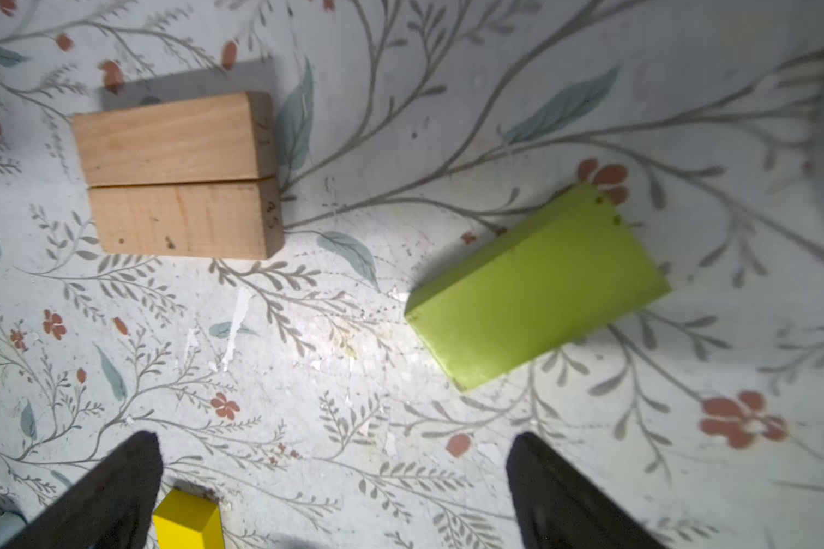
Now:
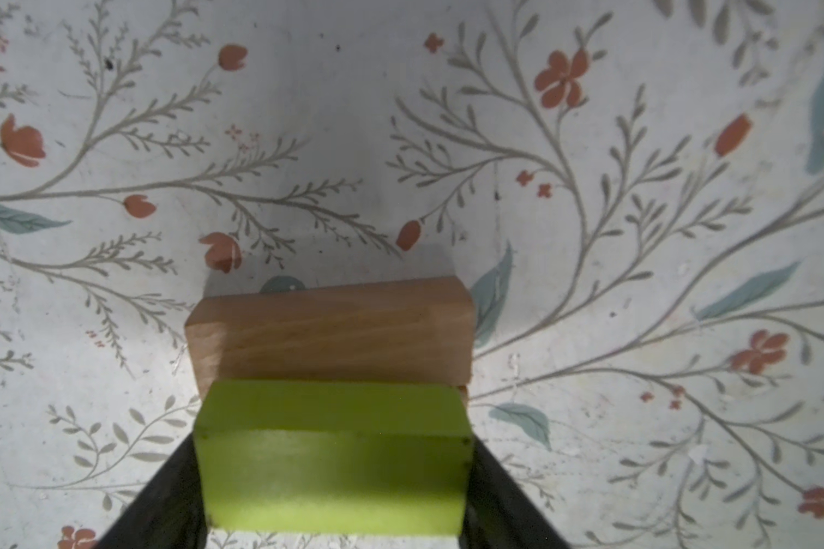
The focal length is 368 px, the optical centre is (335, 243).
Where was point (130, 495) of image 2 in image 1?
[78, 288]
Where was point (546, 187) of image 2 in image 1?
[329, 0]
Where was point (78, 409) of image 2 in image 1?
[45, 208]
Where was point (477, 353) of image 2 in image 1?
[296, 173]
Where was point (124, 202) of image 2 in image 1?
[56, 39]
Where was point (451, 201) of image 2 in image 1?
[256, 20]
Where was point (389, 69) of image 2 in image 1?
out of view
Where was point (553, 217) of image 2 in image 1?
[341, 29]
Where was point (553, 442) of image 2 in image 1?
[381, 282]
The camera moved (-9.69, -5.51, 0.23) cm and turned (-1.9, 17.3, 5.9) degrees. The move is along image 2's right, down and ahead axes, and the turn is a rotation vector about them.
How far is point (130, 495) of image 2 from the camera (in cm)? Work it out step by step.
In image 1: (78, 288)
Lens distortion: small, but non-square pixels can throw off triangulation
Depth by eye ~ 13.3 cm
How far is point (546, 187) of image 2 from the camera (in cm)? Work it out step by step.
In image 1: (329, 0)
Lens distortion: small, but non-square pixels can throw off triangulation
Depth by eye ~ 9.8 cm
